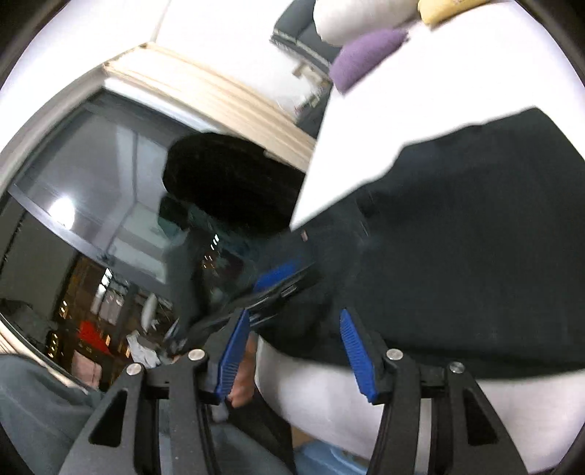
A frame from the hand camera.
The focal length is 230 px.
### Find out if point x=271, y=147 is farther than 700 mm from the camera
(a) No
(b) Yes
(b) Yes

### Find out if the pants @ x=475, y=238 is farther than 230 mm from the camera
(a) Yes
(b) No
(b) No

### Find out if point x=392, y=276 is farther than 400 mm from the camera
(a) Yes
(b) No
(b) No

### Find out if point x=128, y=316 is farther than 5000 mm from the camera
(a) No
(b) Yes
(a) No

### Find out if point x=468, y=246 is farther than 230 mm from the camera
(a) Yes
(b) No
(b) No

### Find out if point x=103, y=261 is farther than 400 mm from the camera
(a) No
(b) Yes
(b) Yes

